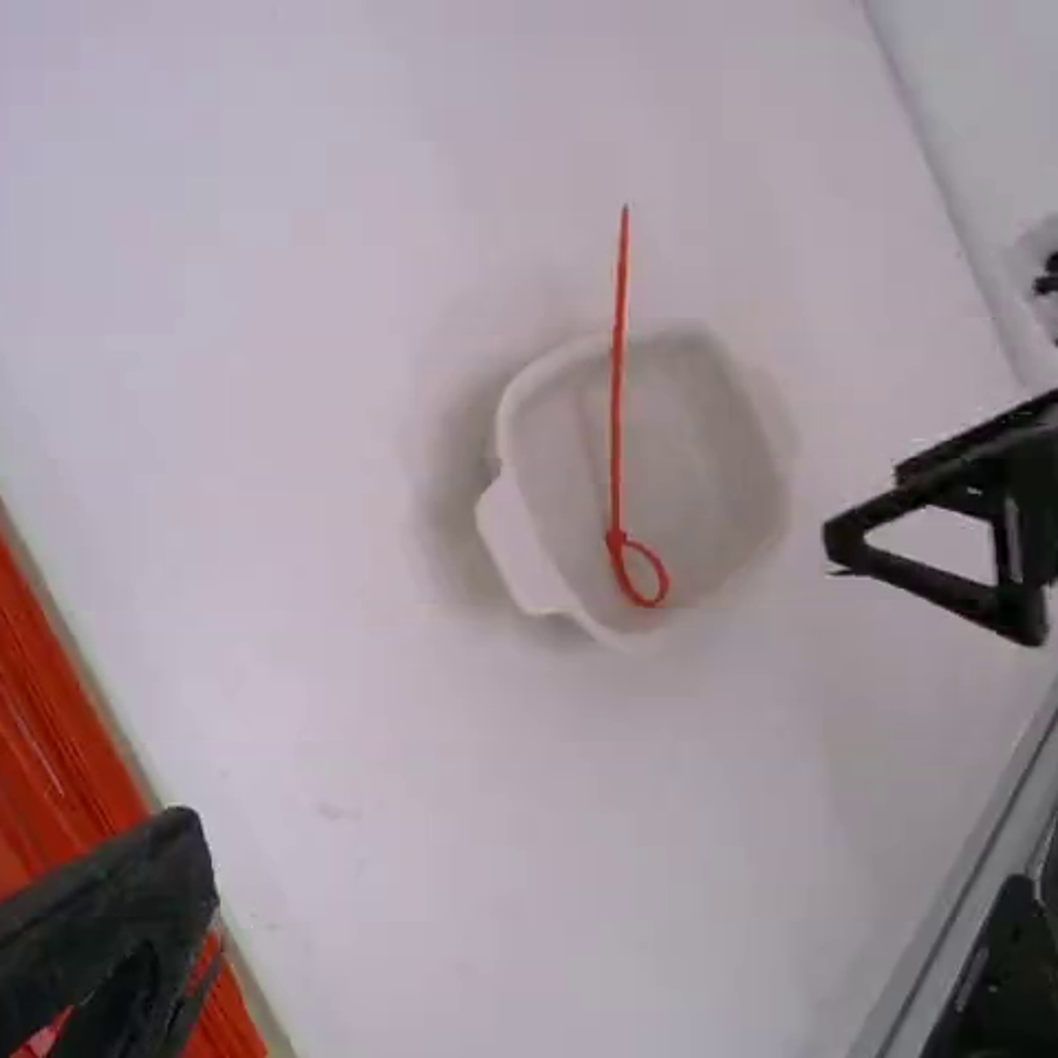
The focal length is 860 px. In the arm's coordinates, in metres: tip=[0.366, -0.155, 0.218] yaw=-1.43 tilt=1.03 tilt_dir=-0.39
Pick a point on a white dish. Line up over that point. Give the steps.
White dish: pixel (508, 530)
Spot straight below the gripper: (131, 865)
Offset right in the image ≈ 0.108 m
Offset up in the image ≈ 0.130 m
Image right, in the arm's axes = (cos(yaw), sin(yaw)) = (cos(-1.43), sin(-1.43)) = (0.140, -0.990)
Image up, in the arm's axes = (-sin(yaw), cos(yaw)) = (0.990, 0.140)
Move = offset right × image right + offset up × image up = 0.108 × (0.140, -0.990) + 0.130 × (0.990, 0.140) = (0.144, -0.089) m
Target = tip + move = (0.366, -0.155) + (0.144, -0.089) = (0.510, -0.244) m
Distance to move = √(0.144² + (-0.089)²) = 0.169 m
Lined up before moving (within 0.02 m)? 0.169 ≥ 0.02, so no
